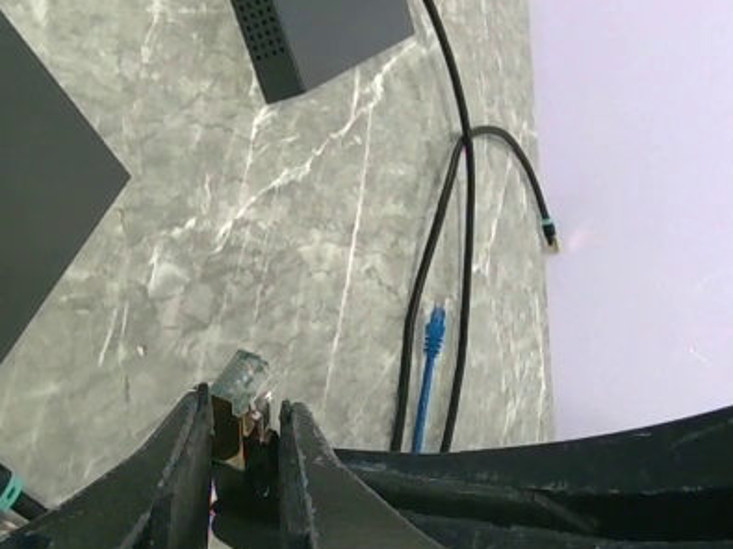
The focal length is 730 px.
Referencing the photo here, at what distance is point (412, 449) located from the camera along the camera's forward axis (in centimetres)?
49.3

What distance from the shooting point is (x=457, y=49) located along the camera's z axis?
64.3 centimetres

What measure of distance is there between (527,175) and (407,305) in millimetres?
326

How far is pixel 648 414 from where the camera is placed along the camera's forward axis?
0.774 meters

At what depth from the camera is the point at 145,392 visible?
0.950 feet

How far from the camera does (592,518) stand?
13.7 centimetres

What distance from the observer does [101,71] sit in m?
0.288

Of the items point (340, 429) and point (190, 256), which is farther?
point (340, 429)

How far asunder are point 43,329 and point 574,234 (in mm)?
673

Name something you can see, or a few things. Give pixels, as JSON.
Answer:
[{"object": "clear plug", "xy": [242, 381]}]

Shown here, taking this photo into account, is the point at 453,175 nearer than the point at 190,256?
No

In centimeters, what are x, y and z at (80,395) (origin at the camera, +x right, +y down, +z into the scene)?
(-10.8, 4.6, 26.1)

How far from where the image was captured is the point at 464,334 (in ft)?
1.885

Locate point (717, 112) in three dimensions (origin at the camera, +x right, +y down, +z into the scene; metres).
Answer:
(0.344, -0.159, 0.774)

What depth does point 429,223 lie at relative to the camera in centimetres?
55.5

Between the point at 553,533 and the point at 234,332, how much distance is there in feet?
0.762

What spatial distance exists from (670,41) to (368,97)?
45.6 centimetres

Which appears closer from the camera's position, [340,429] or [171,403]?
[171,403]
